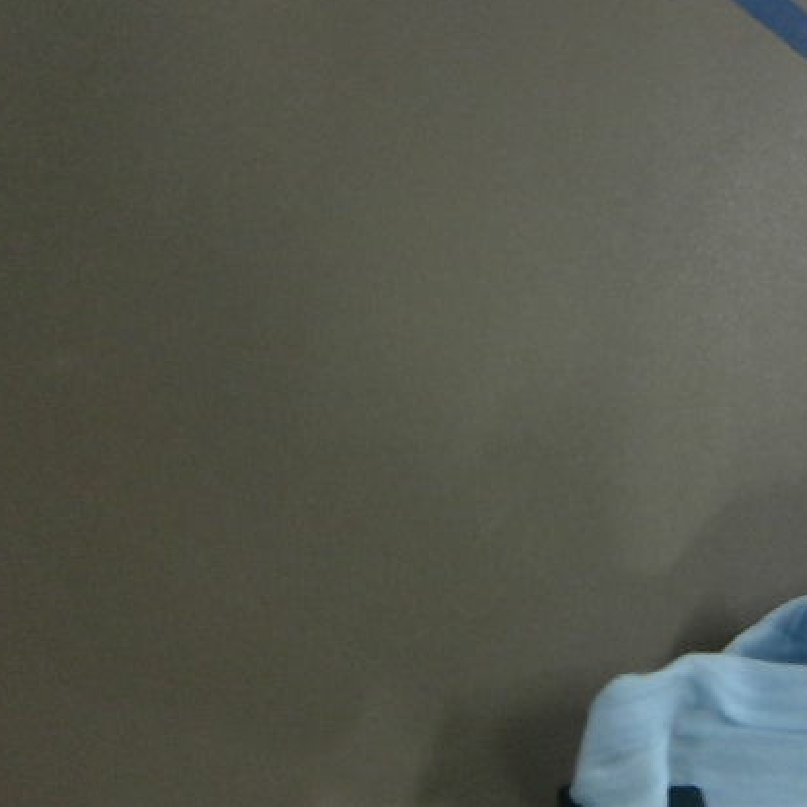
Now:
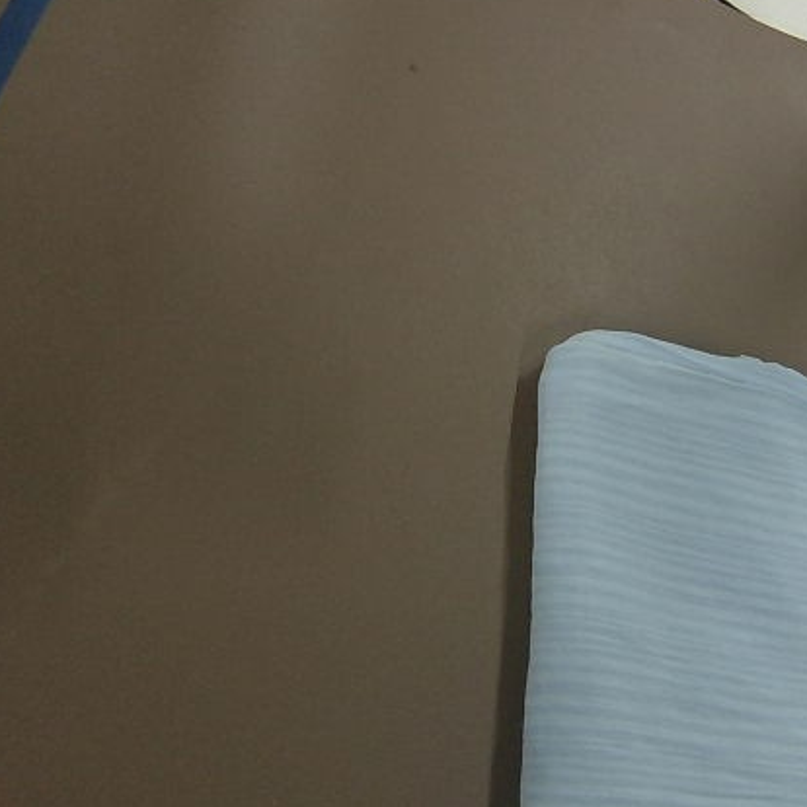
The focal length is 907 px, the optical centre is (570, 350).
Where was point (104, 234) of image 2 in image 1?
out of view
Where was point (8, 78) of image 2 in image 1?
out of view
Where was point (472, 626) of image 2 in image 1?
out of view
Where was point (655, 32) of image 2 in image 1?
out of view
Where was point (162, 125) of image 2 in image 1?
out of view
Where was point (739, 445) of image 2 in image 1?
out of view
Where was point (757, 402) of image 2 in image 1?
out of view
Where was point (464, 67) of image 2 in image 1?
out of view
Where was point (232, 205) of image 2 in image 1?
out of view
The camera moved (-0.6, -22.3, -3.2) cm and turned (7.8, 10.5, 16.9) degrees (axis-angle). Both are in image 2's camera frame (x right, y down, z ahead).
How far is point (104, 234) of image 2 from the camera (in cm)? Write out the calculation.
Match in image 1: out of view, so can't triangulate
Depth: about 26.8 cm
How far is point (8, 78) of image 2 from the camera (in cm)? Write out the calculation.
Match in image 1: out of view, so can't triangulate
Depth: about 27.3 cm
